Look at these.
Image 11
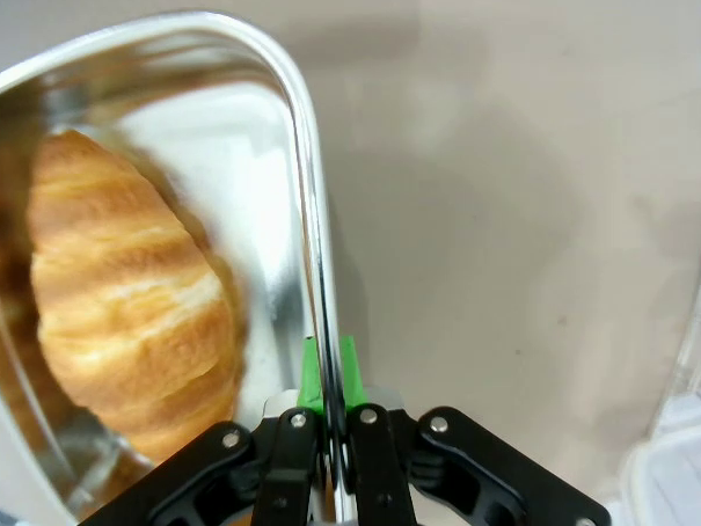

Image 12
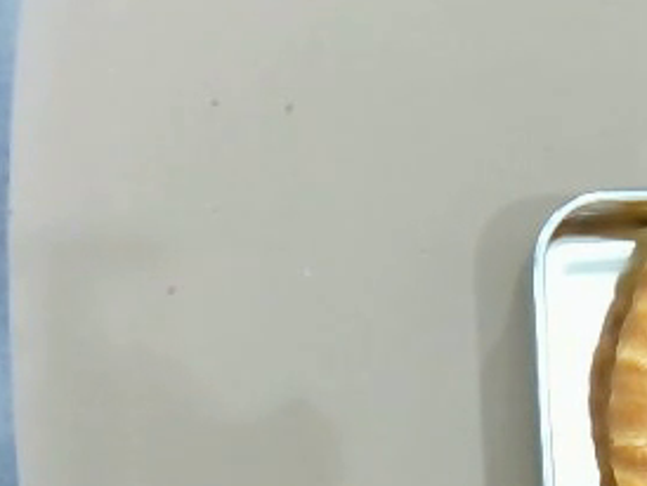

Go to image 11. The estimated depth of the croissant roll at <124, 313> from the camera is 14.1 cm.
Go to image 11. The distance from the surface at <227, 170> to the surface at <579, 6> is 16.6 cm.
